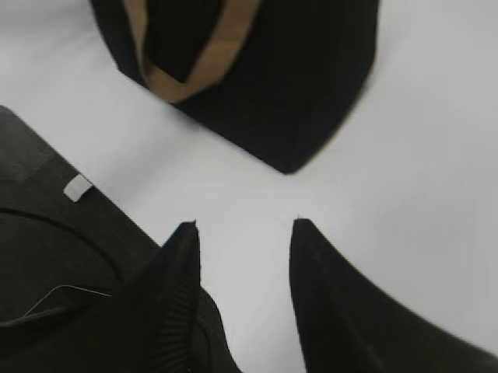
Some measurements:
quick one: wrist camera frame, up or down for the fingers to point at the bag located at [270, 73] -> Up
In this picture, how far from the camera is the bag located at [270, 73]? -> Around 31.9 cm
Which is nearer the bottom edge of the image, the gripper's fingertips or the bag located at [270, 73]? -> The gripper's fingertips
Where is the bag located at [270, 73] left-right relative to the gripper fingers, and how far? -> 2.4 cm right
